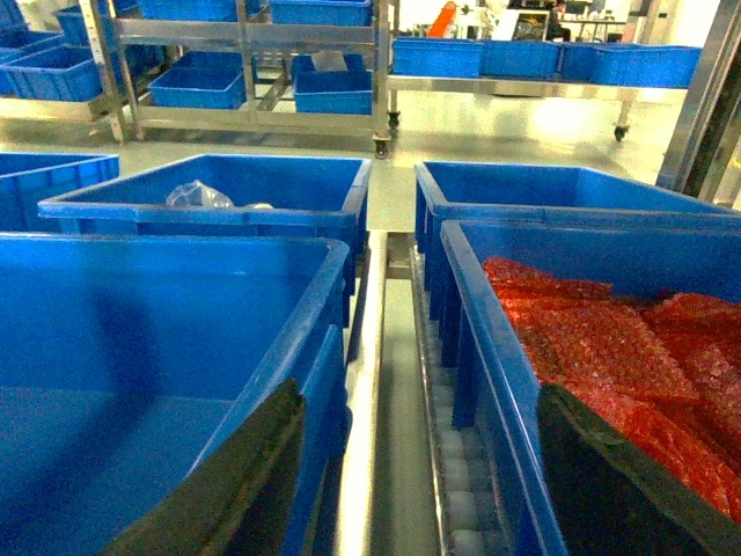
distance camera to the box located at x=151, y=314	16 in.
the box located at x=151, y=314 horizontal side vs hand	Left.
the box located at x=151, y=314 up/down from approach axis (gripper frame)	Down 6 in.
